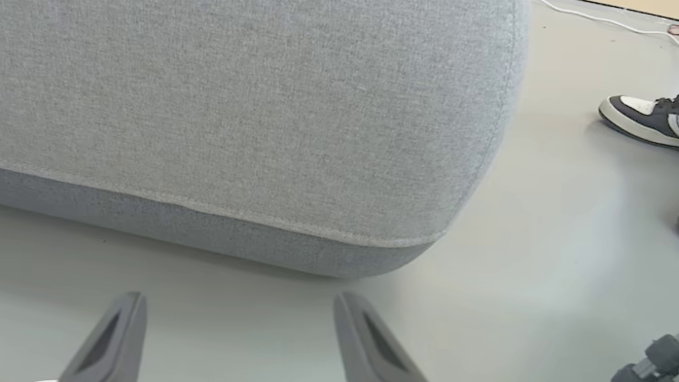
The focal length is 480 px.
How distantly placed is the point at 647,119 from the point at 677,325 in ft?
1.72

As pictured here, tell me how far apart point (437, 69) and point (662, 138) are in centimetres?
84.5

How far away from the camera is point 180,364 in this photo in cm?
39.4

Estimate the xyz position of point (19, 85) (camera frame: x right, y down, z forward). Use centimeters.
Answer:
(-24.2, -8.3, 33.4)

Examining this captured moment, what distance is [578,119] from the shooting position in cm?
105.2

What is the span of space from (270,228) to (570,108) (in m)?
0.88

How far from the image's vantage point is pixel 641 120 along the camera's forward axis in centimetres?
99.7

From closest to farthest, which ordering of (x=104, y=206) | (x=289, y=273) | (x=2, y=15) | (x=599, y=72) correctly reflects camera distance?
(x=2, y=15), (x=104, y=206), (x=289, y=273), (x=599, y=72)

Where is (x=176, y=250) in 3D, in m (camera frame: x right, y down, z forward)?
(-0.179, 0.065, 0.503)

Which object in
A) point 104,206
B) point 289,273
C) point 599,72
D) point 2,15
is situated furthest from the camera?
point 599,72

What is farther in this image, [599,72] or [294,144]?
[599,72]

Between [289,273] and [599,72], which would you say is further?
[599,72]

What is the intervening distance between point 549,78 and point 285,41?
105.4 centimetres

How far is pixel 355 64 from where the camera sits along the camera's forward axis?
32.1cm

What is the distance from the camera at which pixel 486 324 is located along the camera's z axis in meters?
0.52

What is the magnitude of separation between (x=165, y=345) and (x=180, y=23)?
10.76 inches

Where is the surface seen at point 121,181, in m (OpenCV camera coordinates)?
(-0.184, -0.010, 0.382)

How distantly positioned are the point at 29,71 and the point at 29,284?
0.725ft

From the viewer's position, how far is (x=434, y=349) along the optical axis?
47.6cm

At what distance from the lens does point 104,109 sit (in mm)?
341

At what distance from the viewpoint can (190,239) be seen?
1.456 feet

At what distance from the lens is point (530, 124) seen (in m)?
0.98
